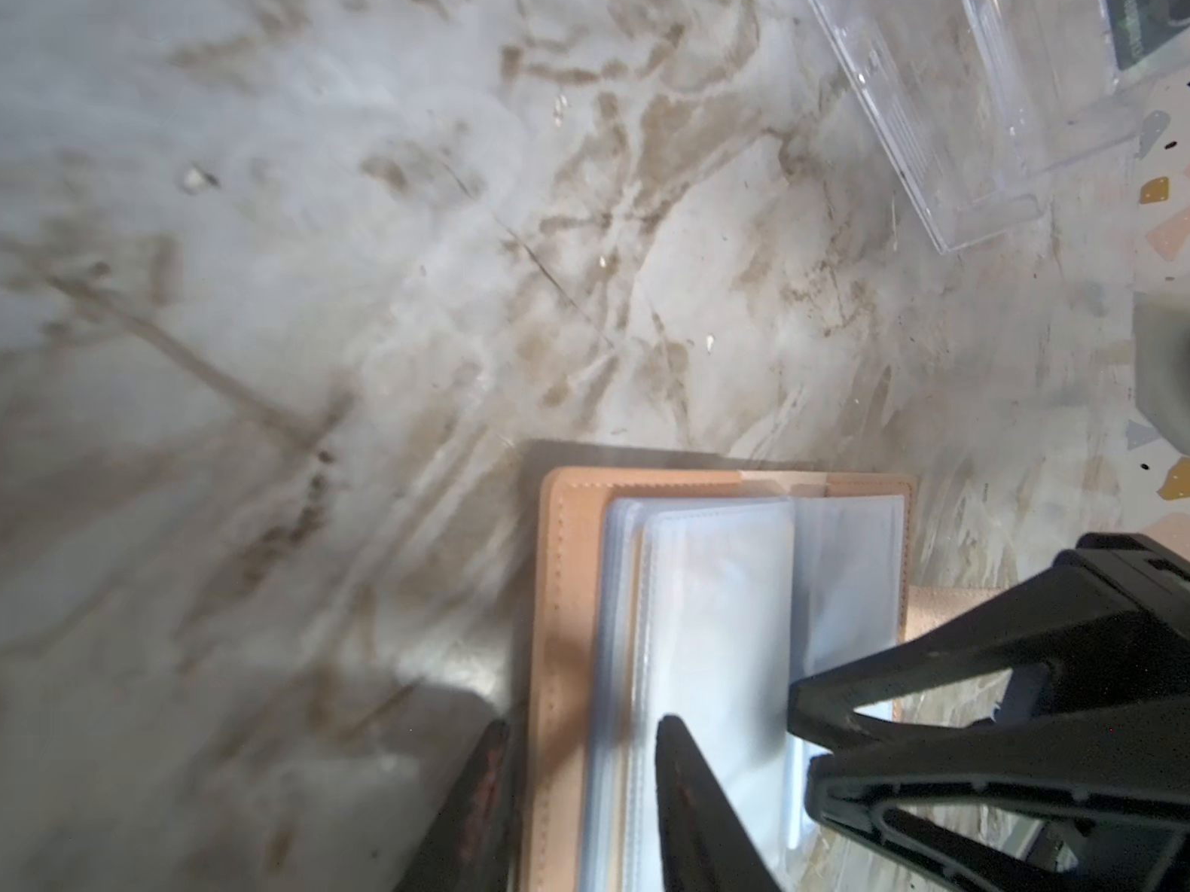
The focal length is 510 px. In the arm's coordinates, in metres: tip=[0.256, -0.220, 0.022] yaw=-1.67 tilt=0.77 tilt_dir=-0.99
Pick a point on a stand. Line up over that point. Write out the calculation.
Stand: at (967, 120)
Where the gripper would land: (577, 739)
Gap right in the image ~ 0.204 m
Gap up in the image ~ 0.182 m
Image right, in the arm's axes = (cos(yaw), sin(yaw)) = (cos(-1.67), sin(-1.67)) = (-0.099, -0.995)
Image up, in the arm's axes = (-sin(yaw), cos(yaw)) = (0.995, -0.099)
Move = gap right * image right + gap up * image up = 0.204 * (-0.099, -0.995) + 0.182 * (0.995, -0.099) = (0.161, -0.221) m
New position = tip + move = (0.256, -0.220) + (0.161, -0.221) = (0.417, -0.441) m
Distance to move = sqrt(0.161**2 + (-0.221)**2) = 0.273 m
Lined up to begin with (within 0.02 m)? 0.273 >= 0.02, so no
